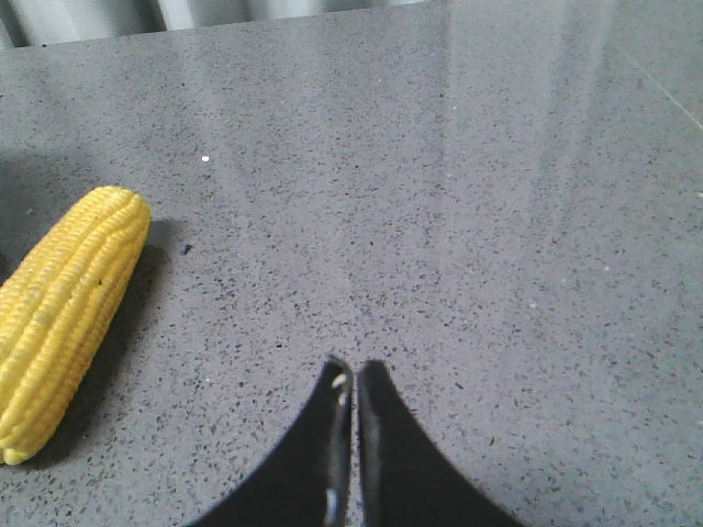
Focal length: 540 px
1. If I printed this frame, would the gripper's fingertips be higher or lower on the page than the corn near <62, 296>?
lower
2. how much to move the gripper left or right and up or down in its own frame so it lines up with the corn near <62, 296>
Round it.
13 centimetres to the left; 3 centimetres down
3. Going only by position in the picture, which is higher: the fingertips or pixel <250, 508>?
the fingertips
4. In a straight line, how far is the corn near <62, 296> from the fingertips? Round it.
18 centimetres
